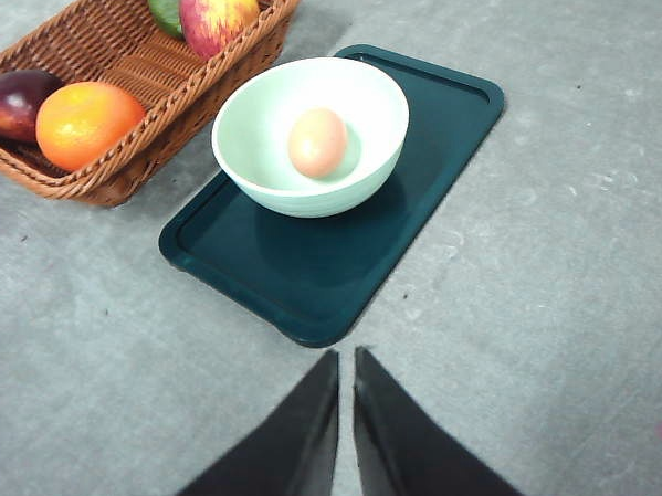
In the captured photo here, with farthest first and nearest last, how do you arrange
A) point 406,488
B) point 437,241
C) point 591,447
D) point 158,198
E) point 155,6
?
point 155,6 > point 158,198 > point 437,241 > point 591,447 > point 406,488

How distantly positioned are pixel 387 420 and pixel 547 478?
218 mm

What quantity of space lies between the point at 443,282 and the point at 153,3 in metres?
0.38

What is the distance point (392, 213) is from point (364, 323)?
0.09 meters

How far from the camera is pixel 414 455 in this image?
0.08 meters

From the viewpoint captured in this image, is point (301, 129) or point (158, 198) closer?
point (301, 129)

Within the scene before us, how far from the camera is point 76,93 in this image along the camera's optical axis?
375 millimetres

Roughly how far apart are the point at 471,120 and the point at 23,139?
35.6cm

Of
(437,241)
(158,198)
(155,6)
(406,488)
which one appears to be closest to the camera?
(406,488)

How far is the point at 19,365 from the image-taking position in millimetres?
339

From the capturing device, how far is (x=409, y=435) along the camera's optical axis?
3.24 inches

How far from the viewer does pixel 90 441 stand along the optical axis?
0.30 m

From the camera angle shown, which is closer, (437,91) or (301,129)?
(301,129)

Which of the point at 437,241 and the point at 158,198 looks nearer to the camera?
the point at 437,241

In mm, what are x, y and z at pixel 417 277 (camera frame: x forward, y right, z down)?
(333, 58, 20)

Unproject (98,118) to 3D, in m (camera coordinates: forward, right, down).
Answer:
(0.370, -0.169, -0.094)

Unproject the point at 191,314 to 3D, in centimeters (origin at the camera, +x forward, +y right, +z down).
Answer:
(34.2, -9.4, 4.5)

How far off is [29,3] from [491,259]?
62.2 cm

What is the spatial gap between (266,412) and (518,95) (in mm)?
318

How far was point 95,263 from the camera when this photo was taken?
377 mm

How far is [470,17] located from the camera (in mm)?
480

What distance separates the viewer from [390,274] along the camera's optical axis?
1.108 feet

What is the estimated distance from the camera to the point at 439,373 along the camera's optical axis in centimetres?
29.6
